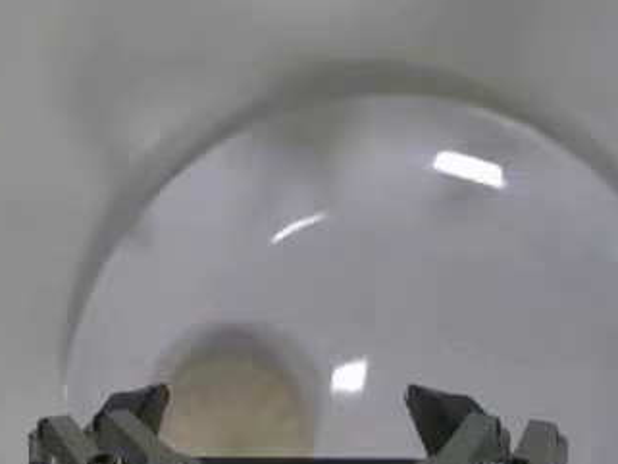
How far away does the baozi at (237,393) sit from the point where this was shot? A rough figure will do.
Answer: 11 in.
camera to pixel (77,255) distance pls
A rough figure will do.
Answer: 12 in.
From the camera, how far is pixel (156,305)? A rough figure will do.
Answer: 12 in.
Estimate how far from the lens pixel (4,60) is. A rough figure will do.
Answer: 12 in.
At what distance from the camera does pixel (382,414) appear? A rough figure will do.
Answer: 13 in.
From where this photo was taken, how far away is pixel (253,293)? A rough figure will do.
Answer: 13 in.
Depth to pixel (149,91), please. A rough figure will do.
Answer: 13 in.
